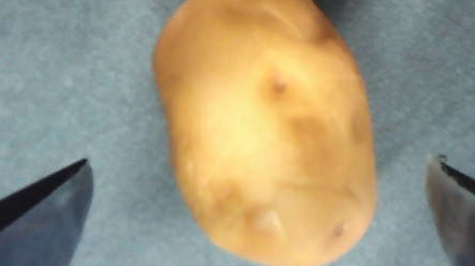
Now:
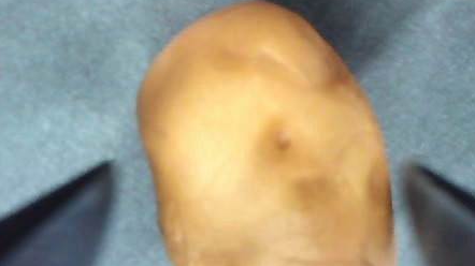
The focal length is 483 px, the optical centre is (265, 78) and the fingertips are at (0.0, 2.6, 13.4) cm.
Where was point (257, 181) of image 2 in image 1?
[258, 118]
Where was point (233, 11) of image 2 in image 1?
out of view
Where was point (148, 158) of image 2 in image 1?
[162, 105]
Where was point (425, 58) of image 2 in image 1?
[406, 29]
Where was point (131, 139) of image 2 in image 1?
[143, 96]
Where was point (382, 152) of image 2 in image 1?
[363, 99]
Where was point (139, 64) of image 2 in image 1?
[151, 29]
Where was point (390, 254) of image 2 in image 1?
[370, 189]
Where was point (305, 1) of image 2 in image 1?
out of view
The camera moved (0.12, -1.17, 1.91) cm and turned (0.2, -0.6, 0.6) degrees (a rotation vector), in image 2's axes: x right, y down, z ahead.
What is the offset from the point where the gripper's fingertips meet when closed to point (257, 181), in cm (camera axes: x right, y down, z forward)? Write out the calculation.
In image 1: (258, 118)
Lens distortion: small
Without the rotation = (258, 118) rotated by (-0.2, 0.6, -0.6) degrees = (263, 120)
Shift in y = 120 − 181 = -61 px
Pixels from centre = 120 − 78 = 42 px
Depth = (focal length × move down − pixels from centre × move ahead) ÷ shift = (483 × (-1.17) − 42 × 1.91) ÷ (-61) = (-565.11 − 80.22) ÷ (-61) = -645.33 ÷ (-61) = 10.6 cm
Right of the camera = (x − centre x) × depth ÷ focal length = (257 − 265) × 10.6 ÷ 483 = -0.2 cm
Down from the camera = (y − centre y) × depth ÷ focal length = (181 − 78) × 10.6 ÷ 483 = 2.3 cm
From the fingertips = (right, down, depth) − fingertips = (-0.2, 2.3, 10.6) − (0.0, 2.6, 13.4) = (-0.2, -0.3, -2.8) cm
Is that point where the fingertips would close? maybe
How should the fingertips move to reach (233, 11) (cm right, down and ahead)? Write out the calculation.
In image 1: out of view, so can't triangulate
Depth ≈ 11.7 cm
Right of the camera = (x − centre x) × depth ÷ focal length = (233 − 265) × 11.7 ÷ 483 = -0.8 cm
Down from the camera = (y − centre y) × depth ÷ focal length = (11 − 78) × 11.7 ÷ 483 = -1.6 cm
From the fingertips = (right, down, depth) − fingertips = (-0.8, -1.6, 11.7) − (0.0, 2.6, 13.4) = (-0.8, -4.2, -1.7) cm
Is that point where the fingertips would close? no
